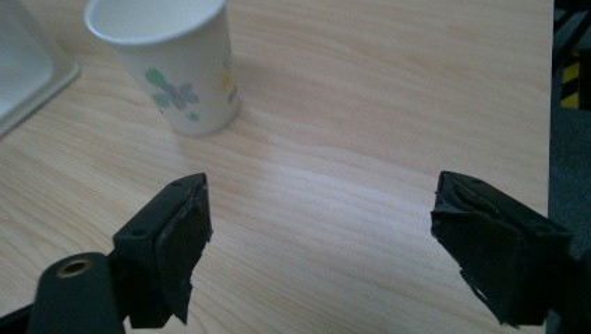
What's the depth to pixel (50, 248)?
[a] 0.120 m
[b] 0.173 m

[b]

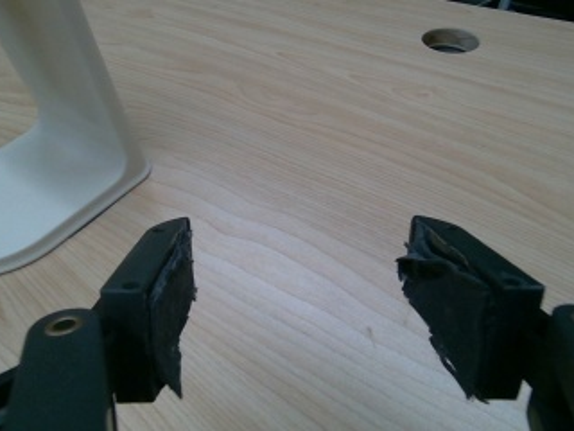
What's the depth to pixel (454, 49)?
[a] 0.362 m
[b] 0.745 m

[a]

